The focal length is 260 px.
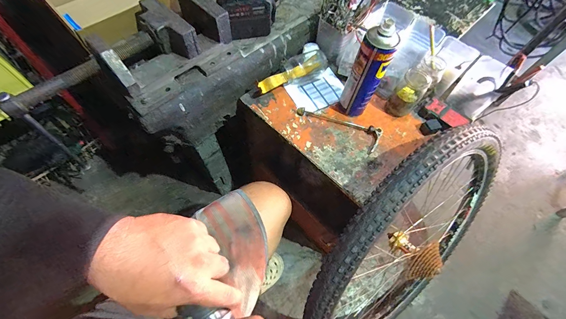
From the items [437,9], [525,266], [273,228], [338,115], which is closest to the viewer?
[273,228]

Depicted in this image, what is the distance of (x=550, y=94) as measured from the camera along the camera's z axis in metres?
1.380

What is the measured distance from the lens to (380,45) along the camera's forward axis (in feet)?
1.516

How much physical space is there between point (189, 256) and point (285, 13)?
645 millimetres

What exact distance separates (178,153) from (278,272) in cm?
73.6

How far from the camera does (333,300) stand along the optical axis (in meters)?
0.444

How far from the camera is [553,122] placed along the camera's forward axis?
127.5 cm

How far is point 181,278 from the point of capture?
262mm

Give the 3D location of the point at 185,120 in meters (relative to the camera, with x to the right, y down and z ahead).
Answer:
(-0.211, -0.083, 0.571)

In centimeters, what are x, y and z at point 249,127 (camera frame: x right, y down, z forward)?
(-9.6, -9.0, 75.4)

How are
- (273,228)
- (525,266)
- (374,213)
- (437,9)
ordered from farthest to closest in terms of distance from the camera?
1. (525,266)
2. (437,9)
3. (273,228)
4. (374,213)

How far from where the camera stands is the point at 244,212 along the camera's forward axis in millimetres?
500

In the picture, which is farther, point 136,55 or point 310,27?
point 310,27

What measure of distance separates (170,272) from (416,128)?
0.594 meters

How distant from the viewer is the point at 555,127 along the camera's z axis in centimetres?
125.7

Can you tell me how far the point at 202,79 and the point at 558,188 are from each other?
149.4 cm

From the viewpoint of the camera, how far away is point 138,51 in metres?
0.532

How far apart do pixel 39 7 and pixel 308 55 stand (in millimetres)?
735

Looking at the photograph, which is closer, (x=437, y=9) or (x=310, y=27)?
(x=310, y=27)

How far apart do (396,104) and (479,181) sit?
33.4 centimetres

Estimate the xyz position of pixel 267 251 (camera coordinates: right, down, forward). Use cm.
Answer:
(-2.9, 17.7, 51.0)

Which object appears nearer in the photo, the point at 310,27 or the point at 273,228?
the point at 273,228

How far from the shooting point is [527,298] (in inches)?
35.43
